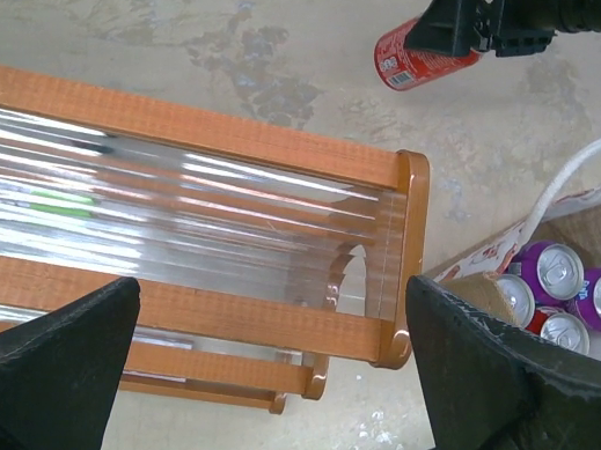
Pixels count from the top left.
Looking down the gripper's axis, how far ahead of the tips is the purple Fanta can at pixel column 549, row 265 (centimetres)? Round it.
17
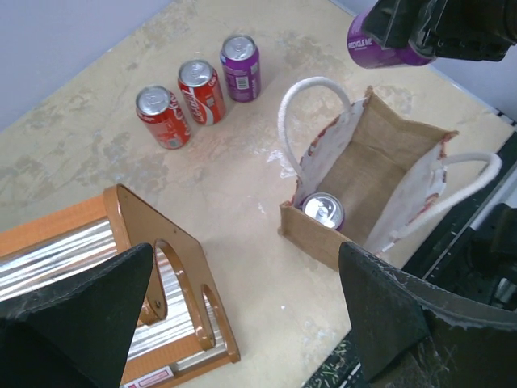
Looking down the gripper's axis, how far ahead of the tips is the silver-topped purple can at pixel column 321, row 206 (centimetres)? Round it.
19
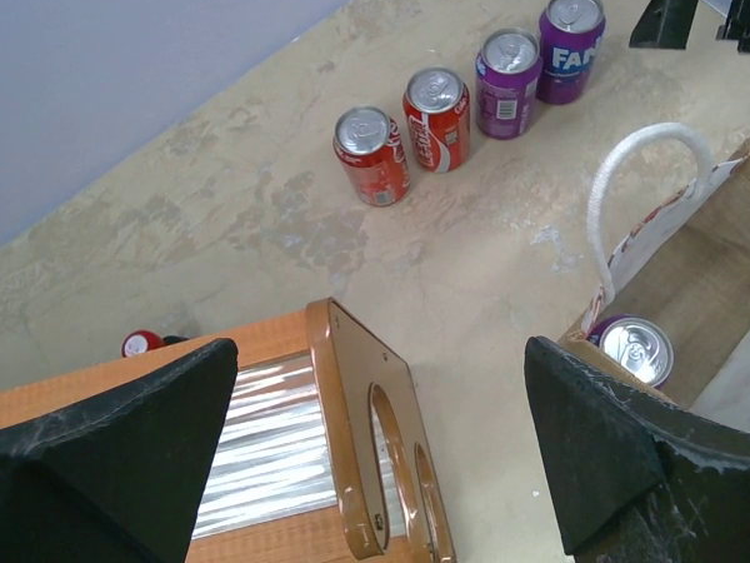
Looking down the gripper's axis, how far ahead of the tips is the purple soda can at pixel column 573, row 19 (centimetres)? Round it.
40
